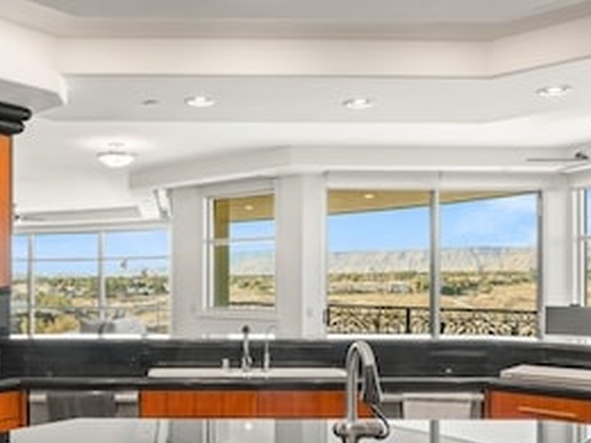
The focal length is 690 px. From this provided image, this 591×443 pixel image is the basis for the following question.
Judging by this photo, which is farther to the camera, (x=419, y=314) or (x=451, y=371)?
(x=419, y=314)

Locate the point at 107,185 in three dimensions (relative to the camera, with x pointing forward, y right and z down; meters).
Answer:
(8.95, -2.50, -0.48)

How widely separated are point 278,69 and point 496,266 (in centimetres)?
568

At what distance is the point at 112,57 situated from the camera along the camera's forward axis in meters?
3.51

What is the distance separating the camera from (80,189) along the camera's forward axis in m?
9.33

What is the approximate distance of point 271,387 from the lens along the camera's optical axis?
3.64m

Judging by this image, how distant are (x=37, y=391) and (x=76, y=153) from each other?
149 inches

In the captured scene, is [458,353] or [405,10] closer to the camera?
[405,10]

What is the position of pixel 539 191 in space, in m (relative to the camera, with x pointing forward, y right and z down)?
(8.60, 2.74, -0.30)

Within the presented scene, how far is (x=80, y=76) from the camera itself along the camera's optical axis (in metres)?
3.53

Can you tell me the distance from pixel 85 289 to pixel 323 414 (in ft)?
30.8

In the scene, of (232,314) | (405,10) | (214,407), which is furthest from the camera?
(232,314)

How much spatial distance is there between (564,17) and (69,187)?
7.03m

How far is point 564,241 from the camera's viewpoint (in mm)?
8714

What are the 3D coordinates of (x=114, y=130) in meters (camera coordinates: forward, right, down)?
(5.99, -1.60, -0.79)

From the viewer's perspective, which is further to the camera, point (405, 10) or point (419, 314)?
point (419, 314)

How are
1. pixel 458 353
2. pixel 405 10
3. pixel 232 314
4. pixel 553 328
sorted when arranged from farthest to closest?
pixel 232 314
pixel 553 328
pixel 458 353
pixel 405 10

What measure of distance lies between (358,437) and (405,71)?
220 centimetres

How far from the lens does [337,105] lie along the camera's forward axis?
170 inches

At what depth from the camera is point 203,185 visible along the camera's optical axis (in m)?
8.43

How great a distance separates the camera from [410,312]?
8.48 meters

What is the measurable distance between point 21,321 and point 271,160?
7.45 m

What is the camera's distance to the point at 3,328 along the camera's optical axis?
399cm
